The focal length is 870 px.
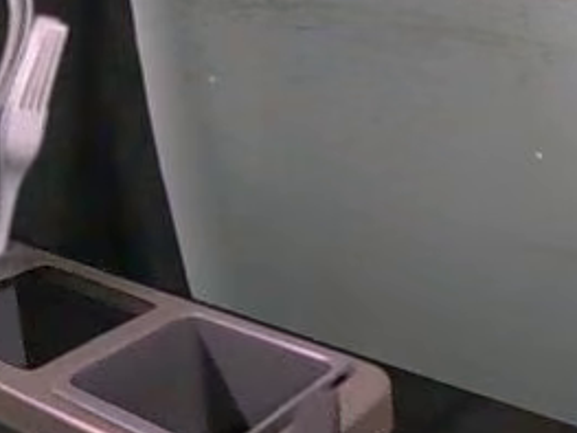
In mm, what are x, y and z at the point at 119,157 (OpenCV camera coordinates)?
(-177, -67, 978)

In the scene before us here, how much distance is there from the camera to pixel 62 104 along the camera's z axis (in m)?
0.99

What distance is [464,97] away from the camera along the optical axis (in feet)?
2.58

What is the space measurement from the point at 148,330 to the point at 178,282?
755mm

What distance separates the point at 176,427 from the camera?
0.28 m

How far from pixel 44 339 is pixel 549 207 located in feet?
1.78

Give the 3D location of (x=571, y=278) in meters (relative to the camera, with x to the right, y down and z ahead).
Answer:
(0.259, 0.058, 0.776)

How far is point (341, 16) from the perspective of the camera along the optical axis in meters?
0.85

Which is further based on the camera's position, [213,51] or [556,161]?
[213,51]

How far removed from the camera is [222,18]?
37.77 inches

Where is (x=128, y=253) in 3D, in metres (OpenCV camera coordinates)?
(-0.170, 0.037, 1.011)

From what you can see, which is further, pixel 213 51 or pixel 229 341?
pixel 213 51

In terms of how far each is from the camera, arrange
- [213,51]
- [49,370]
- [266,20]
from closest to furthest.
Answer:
[49,370] → [266,20] → [213,51]

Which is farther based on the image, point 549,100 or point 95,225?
point 95,225

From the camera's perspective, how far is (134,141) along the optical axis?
969mm

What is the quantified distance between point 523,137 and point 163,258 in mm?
440

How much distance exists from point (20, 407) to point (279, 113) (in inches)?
28.20

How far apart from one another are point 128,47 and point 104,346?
2.341 ft

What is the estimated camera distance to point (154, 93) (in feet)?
3.54

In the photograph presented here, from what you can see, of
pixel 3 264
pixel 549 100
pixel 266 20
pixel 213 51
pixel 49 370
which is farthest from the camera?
pixel 213 51

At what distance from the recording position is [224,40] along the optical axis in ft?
3.18

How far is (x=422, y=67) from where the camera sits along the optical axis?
0.80 metres

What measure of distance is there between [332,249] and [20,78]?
2.214 feet
